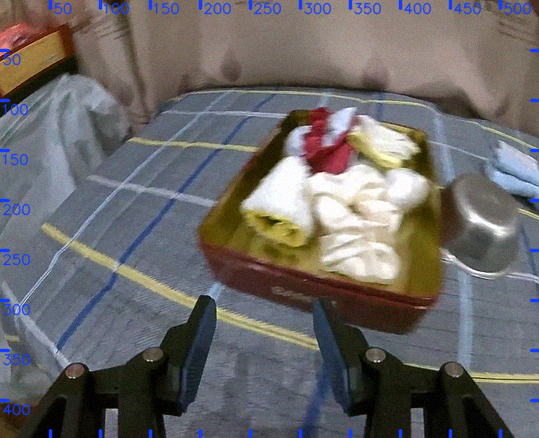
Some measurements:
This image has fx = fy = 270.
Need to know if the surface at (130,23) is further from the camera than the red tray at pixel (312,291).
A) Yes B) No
A
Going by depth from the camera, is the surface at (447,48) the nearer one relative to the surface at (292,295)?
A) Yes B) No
B
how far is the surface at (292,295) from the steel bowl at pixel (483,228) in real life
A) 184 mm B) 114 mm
A
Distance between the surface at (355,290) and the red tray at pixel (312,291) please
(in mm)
30 mm
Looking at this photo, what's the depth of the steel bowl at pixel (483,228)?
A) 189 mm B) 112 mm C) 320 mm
A
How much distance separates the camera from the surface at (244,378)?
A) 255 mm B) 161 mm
B
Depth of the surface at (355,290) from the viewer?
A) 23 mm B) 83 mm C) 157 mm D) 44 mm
C
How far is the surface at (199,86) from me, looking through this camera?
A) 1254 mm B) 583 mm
B
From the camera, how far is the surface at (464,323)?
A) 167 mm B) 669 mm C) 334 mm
A
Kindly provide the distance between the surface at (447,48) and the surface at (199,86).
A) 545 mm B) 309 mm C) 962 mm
A
